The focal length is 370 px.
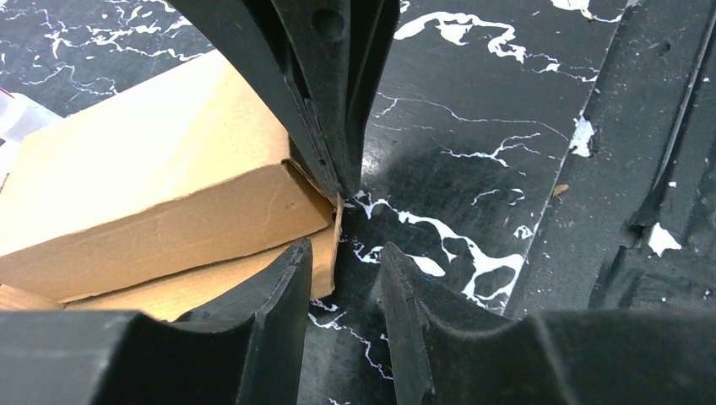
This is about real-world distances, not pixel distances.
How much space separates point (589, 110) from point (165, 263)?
22.9cm

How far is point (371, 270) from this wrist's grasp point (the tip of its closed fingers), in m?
0.03

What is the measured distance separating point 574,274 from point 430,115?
10.3 cm

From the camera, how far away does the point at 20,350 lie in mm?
32

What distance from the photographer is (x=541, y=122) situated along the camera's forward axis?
6.80 inches

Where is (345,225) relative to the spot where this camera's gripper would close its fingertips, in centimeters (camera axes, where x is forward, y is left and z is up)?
(3.6, 0.0, 0.8)

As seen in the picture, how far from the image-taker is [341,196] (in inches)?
5.99

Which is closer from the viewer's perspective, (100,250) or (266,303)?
(266,303)

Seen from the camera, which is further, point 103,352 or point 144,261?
point 144,261

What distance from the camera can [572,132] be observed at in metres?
0.17

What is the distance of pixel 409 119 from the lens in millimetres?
198

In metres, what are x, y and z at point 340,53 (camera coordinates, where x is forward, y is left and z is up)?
(0.097, 0.003, 0.041)

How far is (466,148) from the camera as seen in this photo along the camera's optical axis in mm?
180

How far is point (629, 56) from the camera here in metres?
0.19

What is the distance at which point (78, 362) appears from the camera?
0.101 ft

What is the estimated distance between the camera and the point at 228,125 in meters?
0.16

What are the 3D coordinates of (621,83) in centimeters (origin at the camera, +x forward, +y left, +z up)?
(18.2, -13.6, 6.2)

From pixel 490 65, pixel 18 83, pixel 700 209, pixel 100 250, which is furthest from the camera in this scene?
pixel 18 83

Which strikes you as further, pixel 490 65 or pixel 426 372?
pixel 490 65

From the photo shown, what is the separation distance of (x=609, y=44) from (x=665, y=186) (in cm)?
7.7

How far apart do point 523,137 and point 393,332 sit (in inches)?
4.71

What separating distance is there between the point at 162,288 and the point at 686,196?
24.7 centimetres

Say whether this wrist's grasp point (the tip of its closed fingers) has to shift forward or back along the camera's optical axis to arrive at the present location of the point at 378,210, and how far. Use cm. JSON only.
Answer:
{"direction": "forward", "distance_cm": 3.3}

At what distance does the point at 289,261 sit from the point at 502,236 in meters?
0.10

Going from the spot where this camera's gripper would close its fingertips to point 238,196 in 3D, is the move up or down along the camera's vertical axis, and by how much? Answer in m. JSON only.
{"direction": "up", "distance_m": 0.022}

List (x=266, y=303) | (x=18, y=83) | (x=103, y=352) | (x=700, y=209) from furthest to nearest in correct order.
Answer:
(x=18, y=83), (x=700, y=209), (x=266, y=303), (x=103, y=352)

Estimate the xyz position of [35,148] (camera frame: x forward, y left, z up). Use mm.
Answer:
(206, 181, 33)
